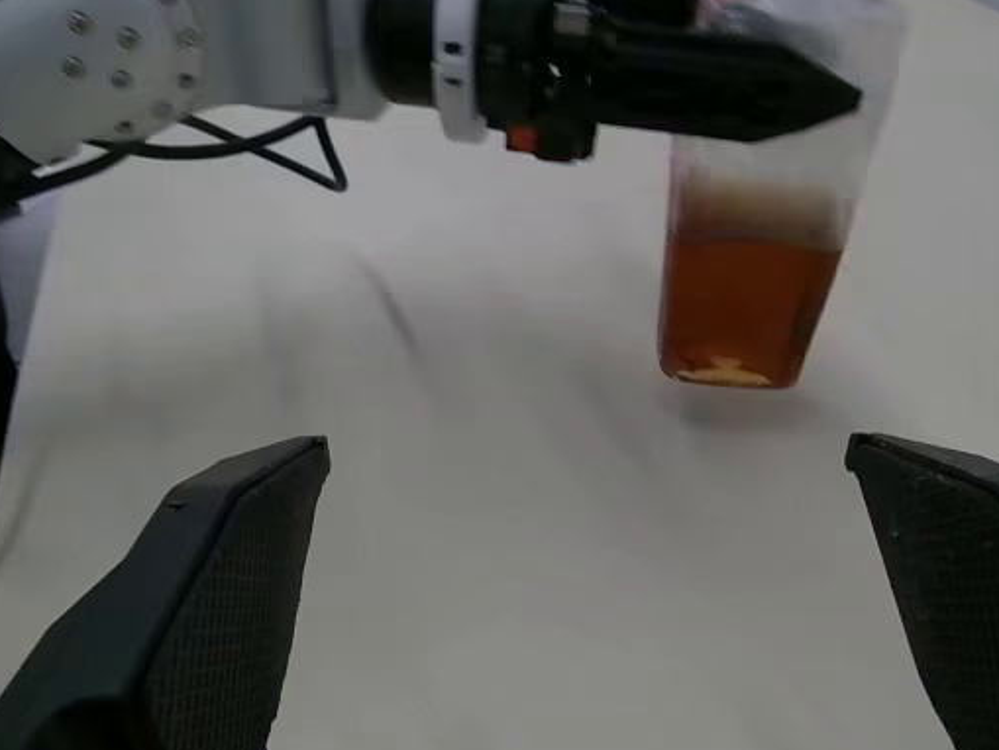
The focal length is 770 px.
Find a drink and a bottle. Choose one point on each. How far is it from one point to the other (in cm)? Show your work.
Drink: pixel (754, 250), depth ≈ 25.6 cm
Bottle: pixel (760, 211), depth ≈ 24.4 cm
Difference in the image plane ≈ 1.0 cm
Depth difference = 25.6 − 24.4 = 1.2 cm
Straight-line distance = √(difference in the image plane² + depth difference²) = √(1.0² + 1.2²) = 1.6 cm
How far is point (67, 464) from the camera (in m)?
0.295
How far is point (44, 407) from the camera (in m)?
0.317
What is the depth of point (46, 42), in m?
0.217
